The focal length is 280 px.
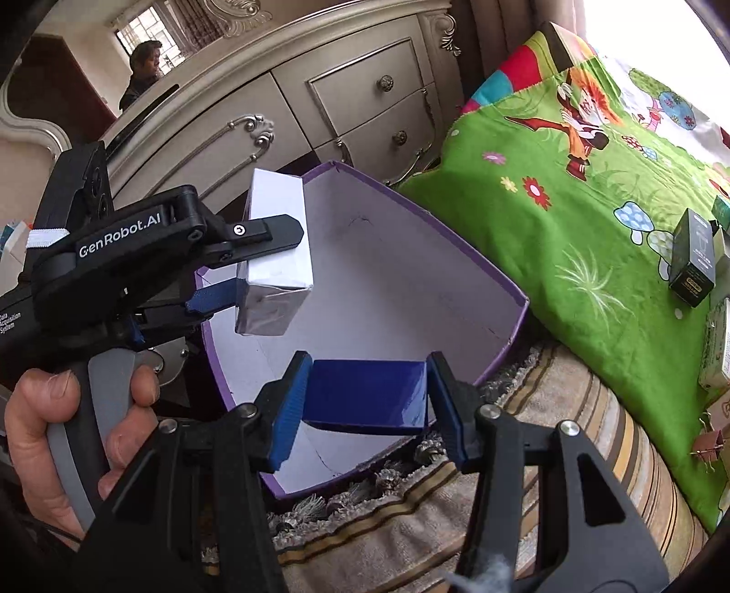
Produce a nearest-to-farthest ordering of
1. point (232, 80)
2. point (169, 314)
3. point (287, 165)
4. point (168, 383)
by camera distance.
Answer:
point (169, 314) → point (232, 80) → point (287, 165) → point (168, 383)

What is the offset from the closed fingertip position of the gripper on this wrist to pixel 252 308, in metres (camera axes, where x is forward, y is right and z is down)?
(0.009, -0.062, -0.023)

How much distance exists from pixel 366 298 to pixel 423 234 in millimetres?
118

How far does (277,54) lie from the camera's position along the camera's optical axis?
0.250m

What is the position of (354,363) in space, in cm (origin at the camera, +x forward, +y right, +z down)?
(11.0, -0.6, 3.2)

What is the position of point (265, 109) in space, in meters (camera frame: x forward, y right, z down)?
(0.316, -0.144, -0.241)

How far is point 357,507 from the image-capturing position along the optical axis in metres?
0.119

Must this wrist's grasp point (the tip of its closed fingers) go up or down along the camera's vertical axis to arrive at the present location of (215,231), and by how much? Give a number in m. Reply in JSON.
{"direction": "up", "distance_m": 0.056}

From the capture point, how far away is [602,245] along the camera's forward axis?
0.178 metres

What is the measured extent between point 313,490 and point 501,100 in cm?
43.1

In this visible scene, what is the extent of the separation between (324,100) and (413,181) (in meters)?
0.205

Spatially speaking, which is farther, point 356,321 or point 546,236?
point 356,321

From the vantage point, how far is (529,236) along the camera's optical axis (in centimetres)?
19.5

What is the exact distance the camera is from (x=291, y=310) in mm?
148

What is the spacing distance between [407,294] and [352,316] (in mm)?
73

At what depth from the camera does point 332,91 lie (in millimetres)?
335

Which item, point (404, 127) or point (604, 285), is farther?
point (404, 127)

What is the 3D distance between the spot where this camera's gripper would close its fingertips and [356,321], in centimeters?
20.9

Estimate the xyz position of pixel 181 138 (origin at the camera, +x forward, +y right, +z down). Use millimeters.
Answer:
(279, -254, -195)

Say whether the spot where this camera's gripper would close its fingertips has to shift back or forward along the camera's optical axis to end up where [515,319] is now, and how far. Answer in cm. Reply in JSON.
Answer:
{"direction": "forward", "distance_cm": 5.1}

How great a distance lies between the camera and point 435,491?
111 mm

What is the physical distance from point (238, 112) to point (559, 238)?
40.3cm

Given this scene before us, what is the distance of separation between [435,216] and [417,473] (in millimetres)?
209

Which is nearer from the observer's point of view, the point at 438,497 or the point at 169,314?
the point at 438,497

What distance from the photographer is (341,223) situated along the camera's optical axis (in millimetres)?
417

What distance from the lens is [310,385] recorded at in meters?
0.106

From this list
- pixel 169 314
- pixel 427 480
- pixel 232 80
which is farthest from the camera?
pixel 232 80
